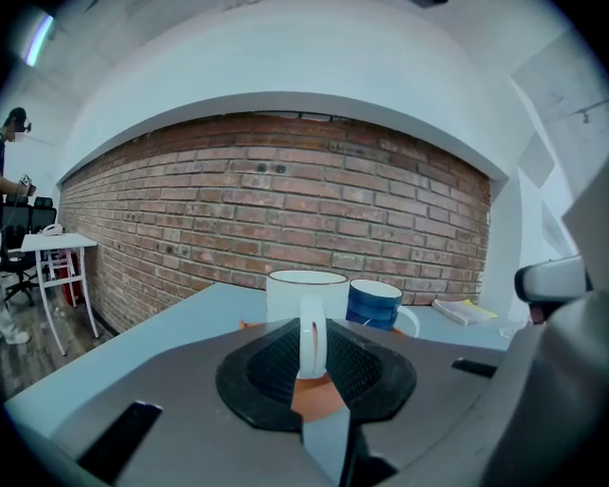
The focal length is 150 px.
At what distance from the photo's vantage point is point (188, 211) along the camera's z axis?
52.0 cm

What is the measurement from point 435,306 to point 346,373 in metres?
0.670

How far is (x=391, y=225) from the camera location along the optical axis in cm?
49.7

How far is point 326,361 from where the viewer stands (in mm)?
87

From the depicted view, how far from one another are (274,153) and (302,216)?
25.7 cm

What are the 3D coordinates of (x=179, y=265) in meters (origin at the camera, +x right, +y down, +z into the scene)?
(-0.523, 0.087, 0.529)

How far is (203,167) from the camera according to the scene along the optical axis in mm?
512

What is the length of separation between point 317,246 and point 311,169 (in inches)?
10.51

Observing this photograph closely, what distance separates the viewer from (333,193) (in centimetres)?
50.1

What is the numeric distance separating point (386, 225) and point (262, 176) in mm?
471

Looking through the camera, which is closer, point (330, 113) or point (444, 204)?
point (330, 113)

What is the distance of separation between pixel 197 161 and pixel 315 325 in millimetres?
729

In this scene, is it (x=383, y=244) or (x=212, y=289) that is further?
(x=383, y=244)

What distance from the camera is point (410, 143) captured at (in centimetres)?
48.0

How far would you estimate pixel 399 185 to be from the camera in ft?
1.610

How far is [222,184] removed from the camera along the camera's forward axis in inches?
20.14

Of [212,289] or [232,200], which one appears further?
[232,200]

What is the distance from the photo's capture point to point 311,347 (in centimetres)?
8.6

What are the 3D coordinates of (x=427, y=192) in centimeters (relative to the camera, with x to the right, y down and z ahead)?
(48.4, -20.4, 48.6)

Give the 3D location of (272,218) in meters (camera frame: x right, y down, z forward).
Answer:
(-0.108, -0.084, 0.510)

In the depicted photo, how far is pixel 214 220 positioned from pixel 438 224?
87.1 centimetres
